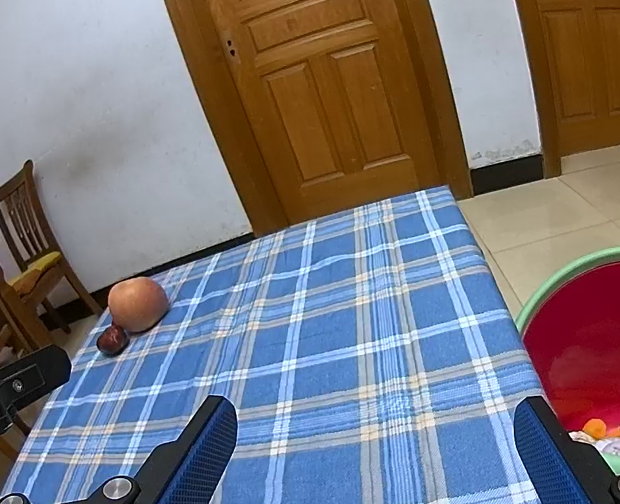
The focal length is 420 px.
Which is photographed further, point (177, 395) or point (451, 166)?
point (451, 166)

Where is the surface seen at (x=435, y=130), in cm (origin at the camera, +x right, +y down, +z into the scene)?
(52.0, -53.2, 168.6)

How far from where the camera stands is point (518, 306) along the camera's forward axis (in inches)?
42.19

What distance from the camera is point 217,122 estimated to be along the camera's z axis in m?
1.674

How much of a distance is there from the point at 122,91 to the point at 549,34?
1.922 meters

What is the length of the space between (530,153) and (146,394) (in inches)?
69.89

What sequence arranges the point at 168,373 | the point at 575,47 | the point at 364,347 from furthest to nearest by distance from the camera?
the point at 575,47 > the point at 168,373 > the point at 364,347

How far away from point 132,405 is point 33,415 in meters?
1.609

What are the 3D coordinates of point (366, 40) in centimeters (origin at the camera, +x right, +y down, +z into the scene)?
(21.1, -93.4, 165.8)

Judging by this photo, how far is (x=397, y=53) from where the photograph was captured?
166.7 cm

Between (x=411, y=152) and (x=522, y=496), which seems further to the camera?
(x=411, y=152)

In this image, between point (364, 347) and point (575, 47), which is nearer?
point (364, 347)

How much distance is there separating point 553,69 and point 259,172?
1.474 m

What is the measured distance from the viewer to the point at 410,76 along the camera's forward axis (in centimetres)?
171.1

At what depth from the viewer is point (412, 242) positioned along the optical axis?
441mm

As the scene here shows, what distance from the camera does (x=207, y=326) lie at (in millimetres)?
452

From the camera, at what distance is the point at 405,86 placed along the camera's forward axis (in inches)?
68.42

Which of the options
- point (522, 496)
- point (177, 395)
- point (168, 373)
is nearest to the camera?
point (522, 496)

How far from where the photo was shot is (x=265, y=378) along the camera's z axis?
34.3cm

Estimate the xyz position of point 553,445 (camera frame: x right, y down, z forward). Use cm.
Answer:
(5.5, 4.4, 7.6)

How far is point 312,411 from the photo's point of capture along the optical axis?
291 millimetres

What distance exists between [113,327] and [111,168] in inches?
60.34

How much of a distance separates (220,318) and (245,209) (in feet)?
4.706
